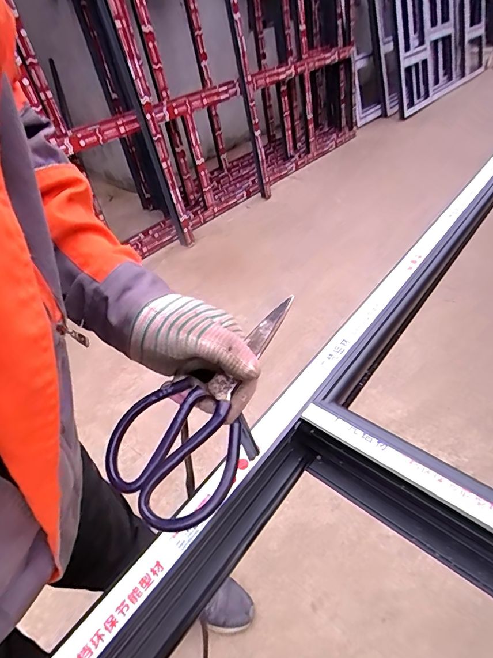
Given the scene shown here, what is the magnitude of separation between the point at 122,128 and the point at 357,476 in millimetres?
1875

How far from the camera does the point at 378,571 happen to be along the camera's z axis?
3.318 feet

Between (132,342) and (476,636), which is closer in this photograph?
(132,342)

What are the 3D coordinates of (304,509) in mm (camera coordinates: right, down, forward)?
(172, 531, 1133)

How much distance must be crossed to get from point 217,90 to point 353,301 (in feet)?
4.35

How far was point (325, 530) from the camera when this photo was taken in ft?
3.59

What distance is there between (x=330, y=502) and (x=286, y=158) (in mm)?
2233

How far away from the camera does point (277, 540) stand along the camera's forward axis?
1.08m

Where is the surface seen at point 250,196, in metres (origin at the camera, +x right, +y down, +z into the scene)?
(0.027, -0.832, 2.414)

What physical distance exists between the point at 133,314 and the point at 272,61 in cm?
267.9

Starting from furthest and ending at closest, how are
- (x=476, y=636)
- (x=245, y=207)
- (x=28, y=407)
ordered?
(x=245, y=207) → (x=476, y=636) → (x=28, y=407)

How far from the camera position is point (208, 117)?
2.43 meters

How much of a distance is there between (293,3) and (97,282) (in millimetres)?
2600

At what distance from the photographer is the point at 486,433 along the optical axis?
4.262 ft

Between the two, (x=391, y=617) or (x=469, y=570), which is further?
(x=391, y=617)

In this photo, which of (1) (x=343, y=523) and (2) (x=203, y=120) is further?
(2) (x=203, y=120)

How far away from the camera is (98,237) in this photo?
1.095ft

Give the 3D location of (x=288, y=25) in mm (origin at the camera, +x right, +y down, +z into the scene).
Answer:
(240, -1750, 2219)

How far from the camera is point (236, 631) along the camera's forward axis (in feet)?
3.06

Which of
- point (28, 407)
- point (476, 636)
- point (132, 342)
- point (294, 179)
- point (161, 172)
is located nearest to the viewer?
point (28, 407)

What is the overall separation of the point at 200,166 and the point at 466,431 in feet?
6.00

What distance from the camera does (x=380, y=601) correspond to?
965 mm

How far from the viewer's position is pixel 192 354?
0.992ft
